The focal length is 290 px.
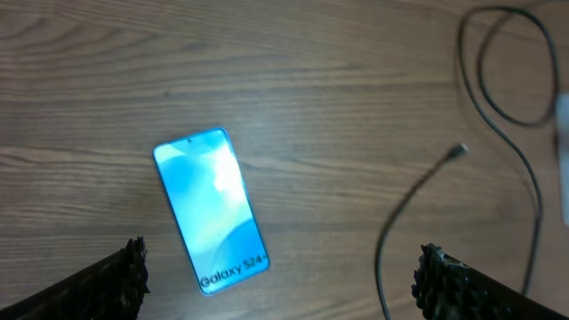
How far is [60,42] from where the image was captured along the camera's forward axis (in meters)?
0.269

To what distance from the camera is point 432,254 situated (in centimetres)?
9.1

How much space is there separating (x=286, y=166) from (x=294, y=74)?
10.7cm

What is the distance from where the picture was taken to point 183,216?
11.18 inches

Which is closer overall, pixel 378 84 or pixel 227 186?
pixel 227 186

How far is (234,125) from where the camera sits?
1.020 ft

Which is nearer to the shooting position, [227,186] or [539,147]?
[227,186]

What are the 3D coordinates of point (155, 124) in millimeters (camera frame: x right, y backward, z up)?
(-130, -288, 36)

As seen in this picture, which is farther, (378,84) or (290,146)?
(378,84)

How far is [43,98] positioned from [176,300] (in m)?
0.229

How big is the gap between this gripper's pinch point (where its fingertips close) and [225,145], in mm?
217

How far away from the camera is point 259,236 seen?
11.92 inches

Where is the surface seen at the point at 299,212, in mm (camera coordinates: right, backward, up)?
(16, -327, -58)

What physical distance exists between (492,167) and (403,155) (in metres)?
0.154

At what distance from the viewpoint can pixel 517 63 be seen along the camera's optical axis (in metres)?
0.439

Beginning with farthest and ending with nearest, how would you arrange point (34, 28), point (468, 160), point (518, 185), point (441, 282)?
1. point (518, 185)
2. point (468, 160)
3. point (34, 28)
4. point (441, 282)

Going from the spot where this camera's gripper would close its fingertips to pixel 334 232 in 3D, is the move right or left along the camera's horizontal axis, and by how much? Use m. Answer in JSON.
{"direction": "right", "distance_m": 0.059}

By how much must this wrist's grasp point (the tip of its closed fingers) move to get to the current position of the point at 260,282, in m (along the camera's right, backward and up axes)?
(-0.025, -0.215, -0.098)

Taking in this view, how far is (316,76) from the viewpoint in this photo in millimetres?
341

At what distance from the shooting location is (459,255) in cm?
38.9

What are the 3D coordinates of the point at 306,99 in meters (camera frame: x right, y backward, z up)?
(0.024, -0.336, 0.071)

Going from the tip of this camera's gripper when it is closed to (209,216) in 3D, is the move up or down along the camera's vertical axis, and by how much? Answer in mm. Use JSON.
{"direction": "down", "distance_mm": 23}

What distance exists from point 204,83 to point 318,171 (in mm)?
158

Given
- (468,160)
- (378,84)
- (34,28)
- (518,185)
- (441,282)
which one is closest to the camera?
(441,282)

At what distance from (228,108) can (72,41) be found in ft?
0.515

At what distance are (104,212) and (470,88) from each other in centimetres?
48.1

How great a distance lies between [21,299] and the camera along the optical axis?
25.1 centimetres
